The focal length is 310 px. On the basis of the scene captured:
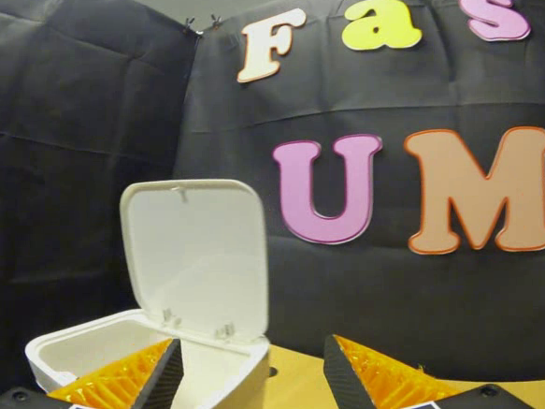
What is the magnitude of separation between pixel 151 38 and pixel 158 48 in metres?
0.061

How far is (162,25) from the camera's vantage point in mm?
1131

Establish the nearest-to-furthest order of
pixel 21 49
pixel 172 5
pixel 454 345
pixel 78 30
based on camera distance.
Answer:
pixel 454 345
pixel 21 49
pixel 78 30
pixel 172 5

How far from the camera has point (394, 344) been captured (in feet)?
2.060

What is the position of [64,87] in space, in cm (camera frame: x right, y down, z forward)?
(-73.3, -51.0, 86.2)

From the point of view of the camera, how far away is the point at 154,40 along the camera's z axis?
1108 millimetres

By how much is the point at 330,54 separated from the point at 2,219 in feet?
4.062

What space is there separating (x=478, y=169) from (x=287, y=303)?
62.1 cm

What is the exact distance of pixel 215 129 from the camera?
108.1cm

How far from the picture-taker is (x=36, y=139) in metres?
0.818

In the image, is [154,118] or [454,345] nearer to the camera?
[454,345]

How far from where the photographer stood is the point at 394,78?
0.728m

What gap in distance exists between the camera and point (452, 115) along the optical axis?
2.052 feet

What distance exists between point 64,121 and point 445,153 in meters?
1.170

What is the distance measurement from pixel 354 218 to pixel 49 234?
98.3 centimetres

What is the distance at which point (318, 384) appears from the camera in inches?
21.18

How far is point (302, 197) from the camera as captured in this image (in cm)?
83.2

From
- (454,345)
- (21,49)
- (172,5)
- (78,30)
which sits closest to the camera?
(454,345)

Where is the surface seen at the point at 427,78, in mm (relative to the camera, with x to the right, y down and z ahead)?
(408, -381, 673)

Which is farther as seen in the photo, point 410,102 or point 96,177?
point 96,177

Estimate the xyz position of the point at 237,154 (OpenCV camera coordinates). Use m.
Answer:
(-0.110, -0.187, 0.994)

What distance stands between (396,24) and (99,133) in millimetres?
1052

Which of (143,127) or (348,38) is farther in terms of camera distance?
(143,127)
